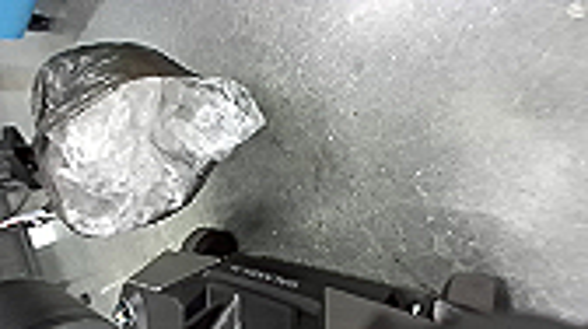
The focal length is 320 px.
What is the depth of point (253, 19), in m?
0.631
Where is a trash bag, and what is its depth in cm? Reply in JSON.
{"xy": [141, 120], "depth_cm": 43.2}
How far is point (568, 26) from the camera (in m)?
0.372
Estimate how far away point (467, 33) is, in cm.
43.2
